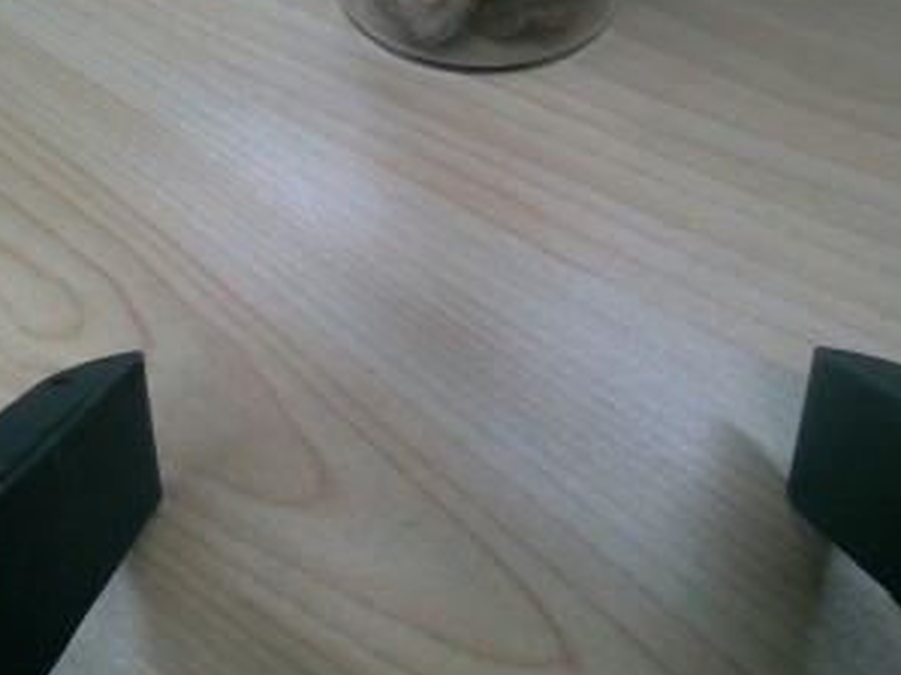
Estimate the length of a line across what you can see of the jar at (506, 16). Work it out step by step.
Real size ~ 4.6 cm
Edges: (351, 16), (610, 16)
Apparent size = 610 - 351 = 259 px
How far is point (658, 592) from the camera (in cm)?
7.4
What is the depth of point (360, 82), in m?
0.112
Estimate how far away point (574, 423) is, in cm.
8.4
